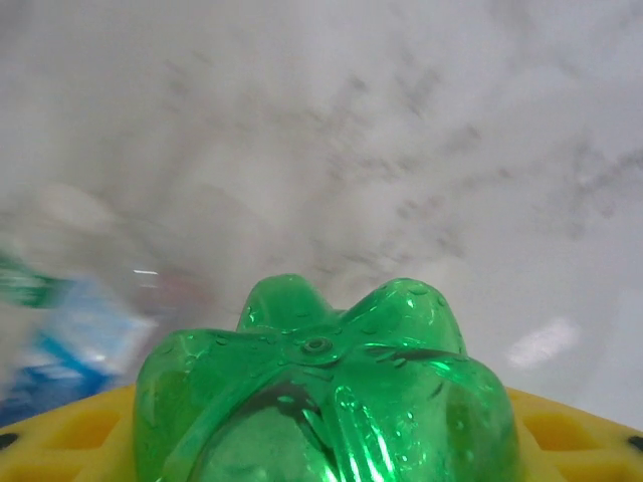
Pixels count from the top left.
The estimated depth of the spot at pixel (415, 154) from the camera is 18cm.
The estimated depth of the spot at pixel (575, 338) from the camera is 17cm.
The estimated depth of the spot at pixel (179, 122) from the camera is 20cm.
